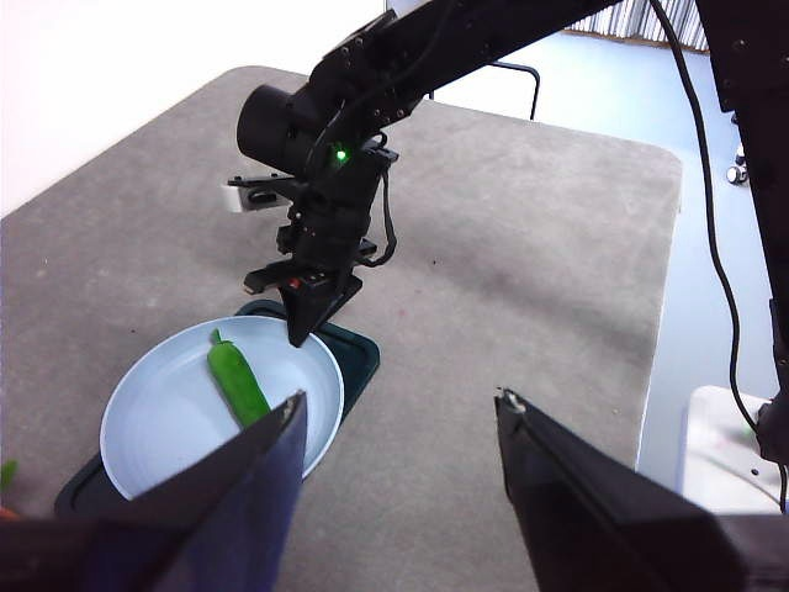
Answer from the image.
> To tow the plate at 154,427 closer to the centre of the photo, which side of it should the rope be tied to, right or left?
Right
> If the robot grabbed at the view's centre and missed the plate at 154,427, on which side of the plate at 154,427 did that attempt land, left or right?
Right
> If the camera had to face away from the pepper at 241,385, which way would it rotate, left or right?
Right
